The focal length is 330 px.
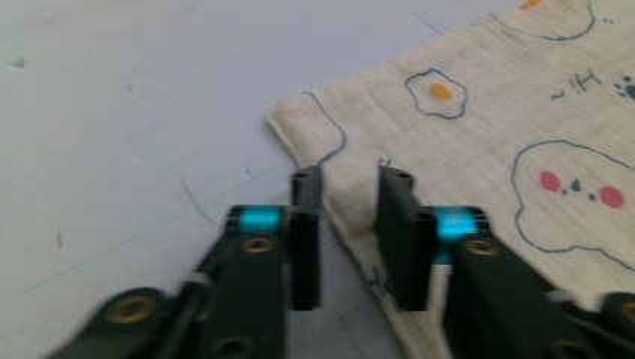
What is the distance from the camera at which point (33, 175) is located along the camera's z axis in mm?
122

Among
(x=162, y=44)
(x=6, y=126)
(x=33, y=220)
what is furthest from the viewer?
(x=162, y=44)

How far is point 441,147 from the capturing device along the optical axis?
0.132 m

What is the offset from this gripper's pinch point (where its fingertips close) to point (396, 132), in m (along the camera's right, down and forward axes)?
(0.021, -0.026, 0.013)

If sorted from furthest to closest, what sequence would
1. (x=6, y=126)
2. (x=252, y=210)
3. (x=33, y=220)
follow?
(x=6, y=126), (x=33, y=220), (x=252, y=210)

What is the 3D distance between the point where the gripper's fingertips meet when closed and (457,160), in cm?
5.0

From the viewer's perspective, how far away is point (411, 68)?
156 mm

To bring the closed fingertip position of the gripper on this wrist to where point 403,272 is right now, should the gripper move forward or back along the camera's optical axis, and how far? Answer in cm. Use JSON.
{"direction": "back", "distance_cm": 3.6}

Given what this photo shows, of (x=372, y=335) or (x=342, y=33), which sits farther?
(x=342, y=33)

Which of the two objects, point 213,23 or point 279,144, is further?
point 213,23

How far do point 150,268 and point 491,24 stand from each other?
7.90 inches

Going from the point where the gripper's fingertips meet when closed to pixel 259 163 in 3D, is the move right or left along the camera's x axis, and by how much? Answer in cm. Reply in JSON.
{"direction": "left", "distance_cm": 3.2}

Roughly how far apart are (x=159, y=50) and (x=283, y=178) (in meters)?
0.099

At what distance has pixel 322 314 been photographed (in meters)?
0.098

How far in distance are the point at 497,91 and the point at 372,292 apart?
0.111 meters

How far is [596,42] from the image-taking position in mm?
170

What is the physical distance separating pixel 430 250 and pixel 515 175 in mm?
76

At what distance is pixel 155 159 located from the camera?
0.126 meters

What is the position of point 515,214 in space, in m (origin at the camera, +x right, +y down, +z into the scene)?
(0.071, 0.013, 0.117)

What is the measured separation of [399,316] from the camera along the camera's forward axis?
0.094m

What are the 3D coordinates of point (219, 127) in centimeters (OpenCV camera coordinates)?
(-4.1, -2.2, 13.5)

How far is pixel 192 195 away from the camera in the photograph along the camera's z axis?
0.118 metres

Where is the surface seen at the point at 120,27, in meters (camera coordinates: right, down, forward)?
(-0.103, -0.080, 0.169)

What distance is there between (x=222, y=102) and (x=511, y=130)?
12.5 centimetres

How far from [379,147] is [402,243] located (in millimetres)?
47

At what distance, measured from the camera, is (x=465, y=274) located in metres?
0.064

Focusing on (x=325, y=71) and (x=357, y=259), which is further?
(x=325, y=71)
